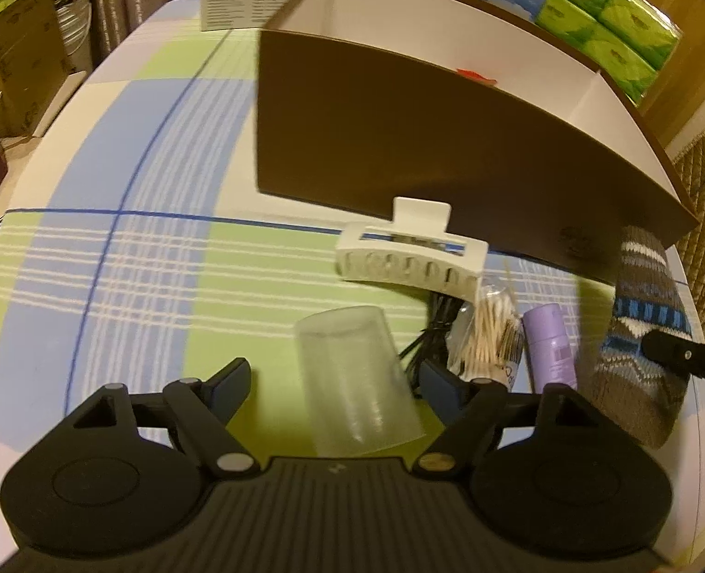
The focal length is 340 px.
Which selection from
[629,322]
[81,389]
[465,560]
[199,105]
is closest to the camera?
[465,560]

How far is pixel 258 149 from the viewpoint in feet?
0.617

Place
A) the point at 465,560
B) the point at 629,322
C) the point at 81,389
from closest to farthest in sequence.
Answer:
the point at 465,560 → the point at 81,389 → the point at 629,322

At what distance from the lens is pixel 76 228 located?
182 millimetres

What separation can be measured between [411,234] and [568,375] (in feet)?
0.466

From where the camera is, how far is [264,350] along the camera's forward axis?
182 millimetres

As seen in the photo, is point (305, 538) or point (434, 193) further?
point (434, 193)

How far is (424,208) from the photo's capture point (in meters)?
0.203

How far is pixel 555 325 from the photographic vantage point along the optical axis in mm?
201

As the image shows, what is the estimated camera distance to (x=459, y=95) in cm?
14.1

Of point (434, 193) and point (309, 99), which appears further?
point (434, 193)

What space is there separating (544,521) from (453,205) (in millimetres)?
199

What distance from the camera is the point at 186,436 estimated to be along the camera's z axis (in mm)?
68

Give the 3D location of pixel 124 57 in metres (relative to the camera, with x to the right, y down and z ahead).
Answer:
(-0.267, -0.271, 0.270)

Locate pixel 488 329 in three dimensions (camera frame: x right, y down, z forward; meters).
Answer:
(0.077, 0.025, 0.184)

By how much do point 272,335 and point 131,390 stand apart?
8.7 cm

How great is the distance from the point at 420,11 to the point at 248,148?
0.245m

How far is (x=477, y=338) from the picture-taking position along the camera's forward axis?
0.592ft

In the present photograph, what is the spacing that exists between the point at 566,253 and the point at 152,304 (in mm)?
299

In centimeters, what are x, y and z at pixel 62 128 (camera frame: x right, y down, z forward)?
(-27.3, -14.9, 21.2)

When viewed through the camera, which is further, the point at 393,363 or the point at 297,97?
the point at 393,363

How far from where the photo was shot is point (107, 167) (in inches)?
8.17

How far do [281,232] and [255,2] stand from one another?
12.92 inches
